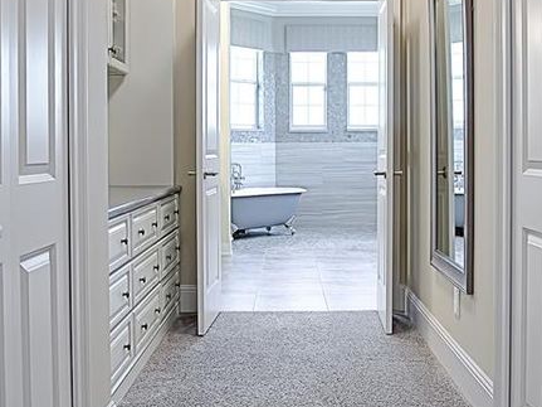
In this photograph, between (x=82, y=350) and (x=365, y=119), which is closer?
(x=82, y=350)

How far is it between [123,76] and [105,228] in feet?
8.14

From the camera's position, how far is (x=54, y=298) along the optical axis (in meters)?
2.04

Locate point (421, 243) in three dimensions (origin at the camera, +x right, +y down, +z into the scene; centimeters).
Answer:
(86, 23, 430)

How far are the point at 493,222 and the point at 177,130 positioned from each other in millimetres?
2561

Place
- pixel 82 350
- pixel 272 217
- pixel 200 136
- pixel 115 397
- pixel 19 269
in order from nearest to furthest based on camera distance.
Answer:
pixel 19 269, pixel 82 350, pixel 115 397, pixel 200 136, pixel 272 217

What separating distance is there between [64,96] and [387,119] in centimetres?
255

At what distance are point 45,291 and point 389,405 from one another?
163 centimetres

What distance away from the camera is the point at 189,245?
491cm

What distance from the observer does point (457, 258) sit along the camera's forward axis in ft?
10.9

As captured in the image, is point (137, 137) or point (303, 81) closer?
point (137, 137)

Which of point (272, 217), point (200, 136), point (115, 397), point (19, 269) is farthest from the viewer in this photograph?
point (272, 217)

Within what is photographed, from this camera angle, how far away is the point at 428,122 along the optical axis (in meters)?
3.96

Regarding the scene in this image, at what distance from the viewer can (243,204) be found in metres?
8.60

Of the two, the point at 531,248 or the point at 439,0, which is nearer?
the point at 531,248

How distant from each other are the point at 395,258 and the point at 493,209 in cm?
203

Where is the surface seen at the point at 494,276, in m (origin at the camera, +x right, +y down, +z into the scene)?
(0.81, 0.26, 2.72)

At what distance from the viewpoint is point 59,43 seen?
2073mm

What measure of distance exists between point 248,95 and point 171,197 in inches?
192

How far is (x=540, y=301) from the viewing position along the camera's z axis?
230 cm

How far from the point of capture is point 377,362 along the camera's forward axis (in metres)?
3.71

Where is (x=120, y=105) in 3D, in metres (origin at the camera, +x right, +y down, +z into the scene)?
(-0.93, -0.61, 4.79)

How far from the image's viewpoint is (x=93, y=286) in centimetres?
237
